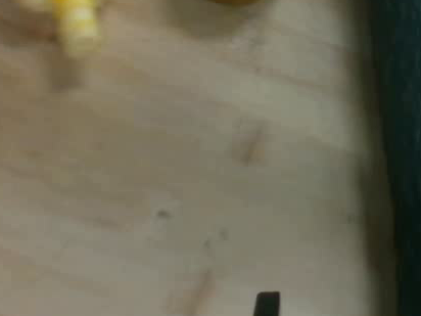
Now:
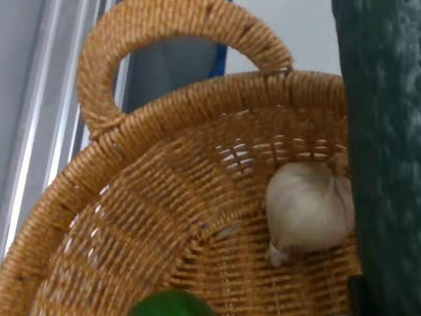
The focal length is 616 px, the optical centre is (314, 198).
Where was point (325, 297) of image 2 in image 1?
out of view
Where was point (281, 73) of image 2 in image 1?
out of view
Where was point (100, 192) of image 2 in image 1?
out of view
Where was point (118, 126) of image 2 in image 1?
out of view
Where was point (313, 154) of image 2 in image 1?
out of view
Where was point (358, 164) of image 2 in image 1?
moved
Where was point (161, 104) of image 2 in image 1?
out of view
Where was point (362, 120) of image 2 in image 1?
moved
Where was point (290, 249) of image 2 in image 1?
out of view
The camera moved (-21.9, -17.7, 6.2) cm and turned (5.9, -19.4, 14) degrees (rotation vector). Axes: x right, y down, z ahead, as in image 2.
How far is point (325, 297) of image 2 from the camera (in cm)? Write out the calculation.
In image 1: out of view, so can't triangulate
Depth by eye ≈ 34.3 cm
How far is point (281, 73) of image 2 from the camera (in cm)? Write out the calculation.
In image 1: out of view, so can't triangulate
Depth by eye ≈ 33.0 cm
